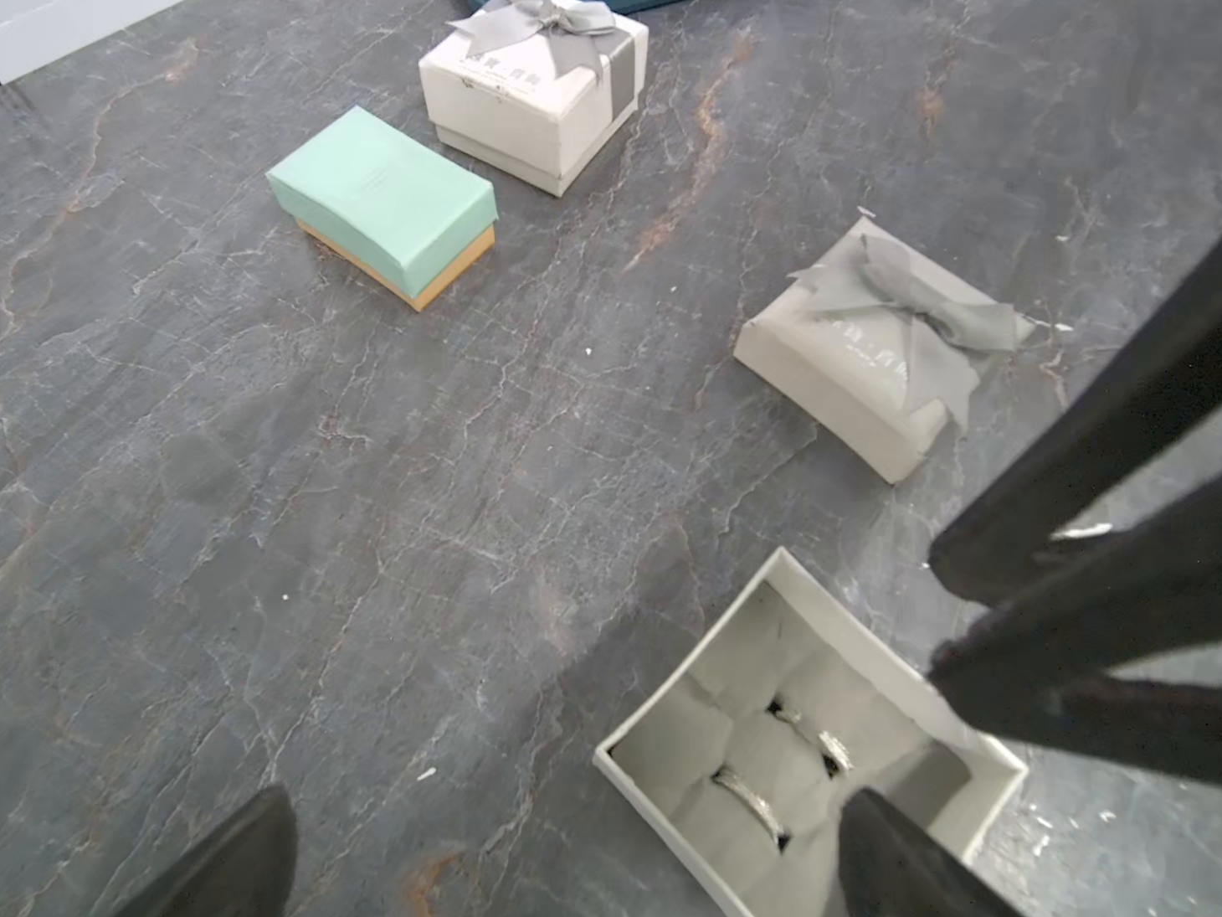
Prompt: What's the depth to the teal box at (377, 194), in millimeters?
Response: 221

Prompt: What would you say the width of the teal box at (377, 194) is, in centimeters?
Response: 5.1

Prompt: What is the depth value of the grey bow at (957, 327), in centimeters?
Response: 19.7

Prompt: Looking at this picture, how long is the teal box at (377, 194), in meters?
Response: 0.081

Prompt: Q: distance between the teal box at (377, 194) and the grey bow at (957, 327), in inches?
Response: 8.6

